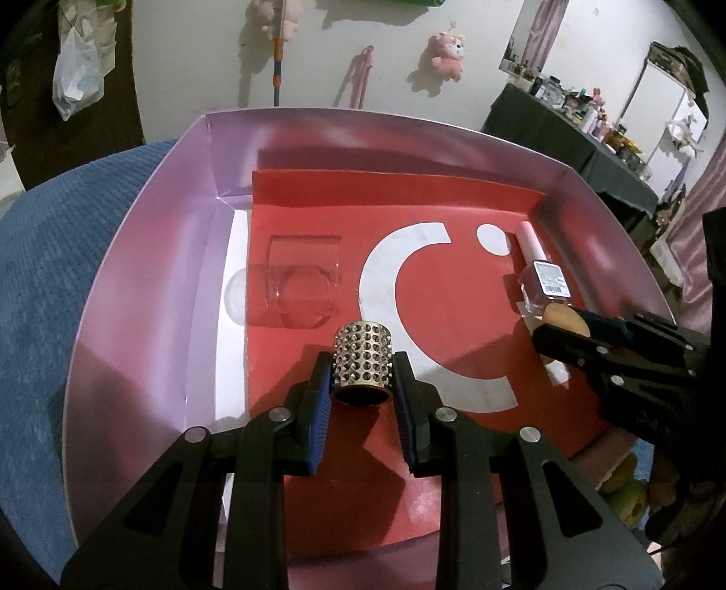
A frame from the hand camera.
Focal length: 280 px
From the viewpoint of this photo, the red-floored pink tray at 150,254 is 92 mm away.
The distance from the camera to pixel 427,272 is 174 mm.
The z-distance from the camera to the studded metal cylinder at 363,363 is 104 mm.
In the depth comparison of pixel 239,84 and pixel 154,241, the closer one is pixel 154,241.
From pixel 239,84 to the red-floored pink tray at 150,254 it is 1284 mm.
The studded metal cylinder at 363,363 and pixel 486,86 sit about 1614 mm from each other.
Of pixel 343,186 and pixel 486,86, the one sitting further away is pixel 486,86.
